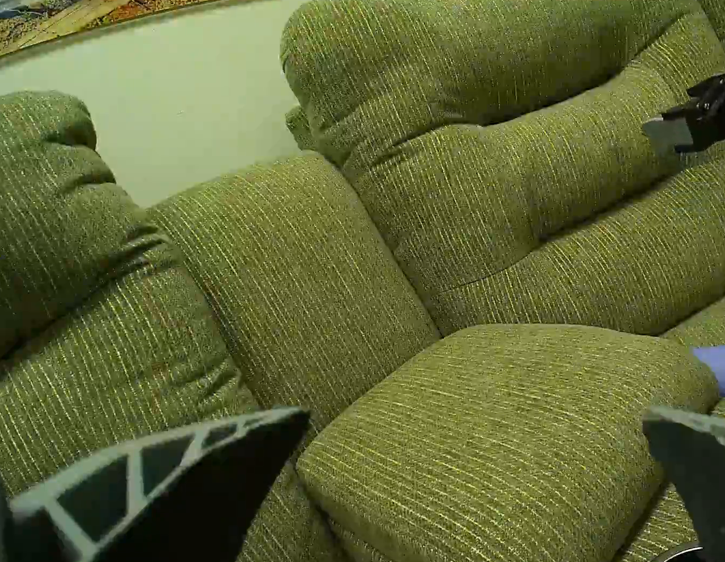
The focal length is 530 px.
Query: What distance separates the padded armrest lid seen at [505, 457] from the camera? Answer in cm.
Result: 40.0 centimetres.
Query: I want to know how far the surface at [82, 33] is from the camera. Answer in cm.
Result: 89.1 centimetres.
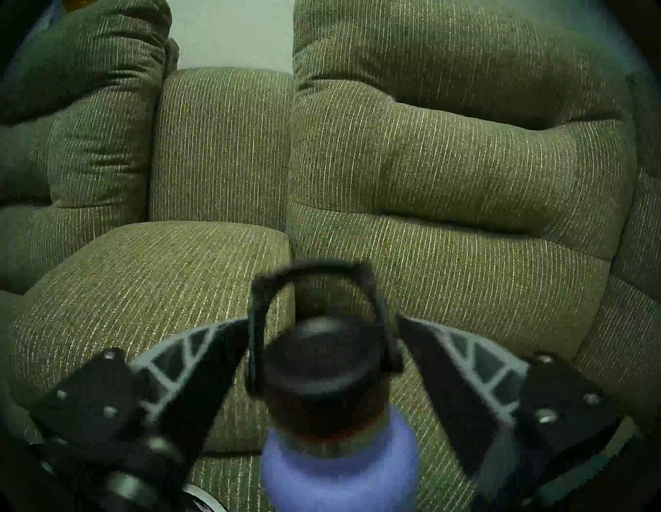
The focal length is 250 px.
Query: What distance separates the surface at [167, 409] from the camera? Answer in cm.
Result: 5.9 centimetres.
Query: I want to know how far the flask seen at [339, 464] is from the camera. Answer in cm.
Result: 8.4 centimetres.
